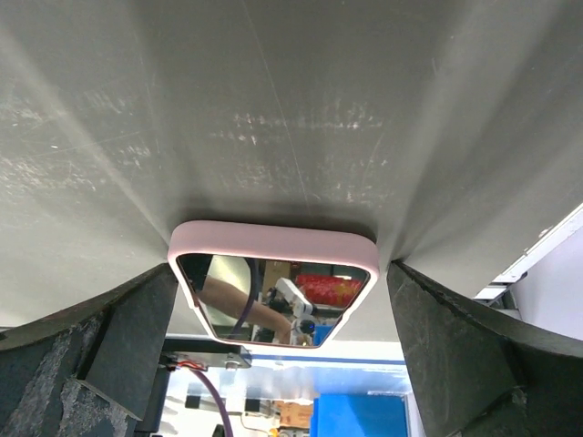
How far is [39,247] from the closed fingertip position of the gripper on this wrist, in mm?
104

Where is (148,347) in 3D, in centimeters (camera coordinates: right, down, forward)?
(-4.8, 4.2, 11.9)

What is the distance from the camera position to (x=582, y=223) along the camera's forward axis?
5.68 inches

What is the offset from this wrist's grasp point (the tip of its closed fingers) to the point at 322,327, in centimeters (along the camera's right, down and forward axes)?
(2.0, 3.4, 3.4)

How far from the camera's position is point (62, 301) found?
22.4 centimetres

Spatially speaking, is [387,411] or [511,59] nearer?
[511,59]

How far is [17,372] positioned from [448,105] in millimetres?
97

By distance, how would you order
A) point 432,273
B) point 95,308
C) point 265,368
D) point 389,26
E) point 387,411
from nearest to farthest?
point 389,26 → point 95,308 → point 432,273 → point 265,368 → point 387,411

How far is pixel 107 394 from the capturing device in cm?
9.1

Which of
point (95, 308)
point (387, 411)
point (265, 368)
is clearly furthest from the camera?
point (387, 411)

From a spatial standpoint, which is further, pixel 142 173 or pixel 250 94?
pixel 142 173

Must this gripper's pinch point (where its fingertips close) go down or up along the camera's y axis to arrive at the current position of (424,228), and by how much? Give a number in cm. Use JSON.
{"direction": "up", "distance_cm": 1.8}

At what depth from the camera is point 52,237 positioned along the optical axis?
142 mm

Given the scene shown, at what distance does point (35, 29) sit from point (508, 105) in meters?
0.10

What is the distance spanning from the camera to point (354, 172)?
0.10m

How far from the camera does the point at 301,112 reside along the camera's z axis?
8.0cm

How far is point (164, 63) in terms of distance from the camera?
0.232ft

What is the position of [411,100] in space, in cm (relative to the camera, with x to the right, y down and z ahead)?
(2.6, -2.6, 7.6)

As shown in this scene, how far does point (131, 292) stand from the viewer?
0.11 metres

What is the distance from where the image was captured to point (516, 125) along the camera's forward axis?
80 mm

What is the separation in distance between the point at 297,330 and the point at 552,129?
0.15 m

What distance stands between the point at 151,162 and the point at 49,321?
0.05 metres

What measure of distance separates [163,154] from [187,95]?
0.076ft

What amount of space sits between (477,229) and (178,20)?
0.357ft

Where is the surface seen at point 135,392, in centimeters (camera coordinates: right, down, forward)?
(-4.8, 5.3, 10.9)

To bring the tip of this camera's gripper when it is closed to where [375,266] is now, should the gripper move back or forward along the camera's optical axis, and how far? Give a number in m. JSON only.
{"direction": "back", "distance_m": 0.028}

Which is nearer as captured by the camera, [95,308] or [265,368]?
[95,308]
